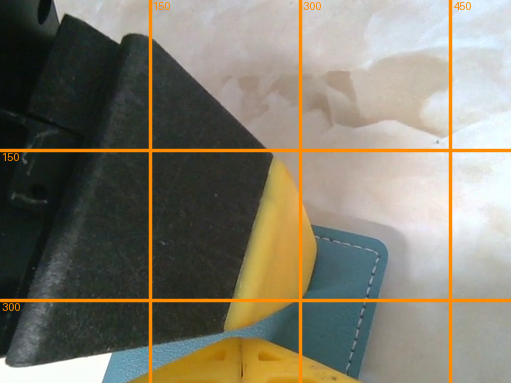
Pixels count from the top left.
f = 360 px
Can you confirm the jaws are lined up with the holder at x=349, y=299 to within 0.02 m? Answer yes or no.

no

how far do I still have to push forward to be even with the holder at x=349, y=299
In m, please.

0.012

